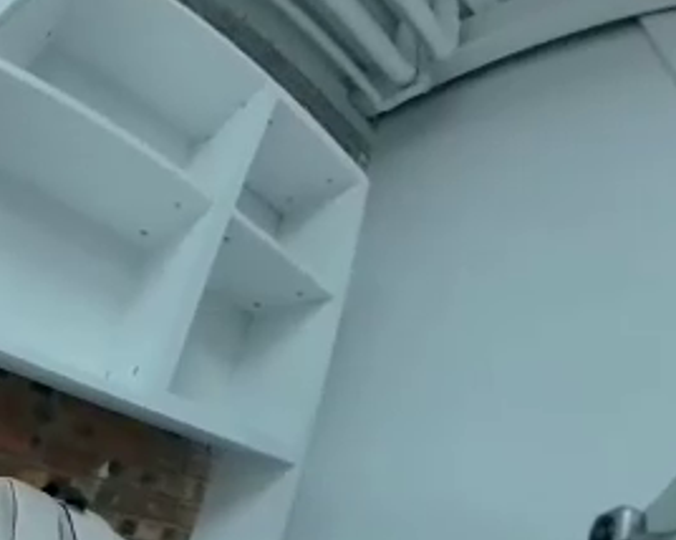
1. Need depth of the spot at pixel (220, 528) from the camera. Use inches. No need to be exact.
About 23 inches from the camera.
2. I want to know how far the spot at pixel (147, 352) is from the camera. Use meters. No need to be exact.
It's roughly 0.46 meters from the lens.
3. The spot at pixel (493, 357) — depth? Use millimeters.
About 839 millimeters from the camera.
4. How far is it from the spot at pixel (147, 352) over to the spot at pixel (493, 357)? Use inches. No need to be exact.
Around 28 inches.
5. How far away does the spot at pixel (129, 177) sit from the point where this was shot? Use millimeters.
533 millimeters or so.
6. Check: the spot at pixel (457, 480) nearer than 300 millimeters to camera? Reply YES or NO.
NO
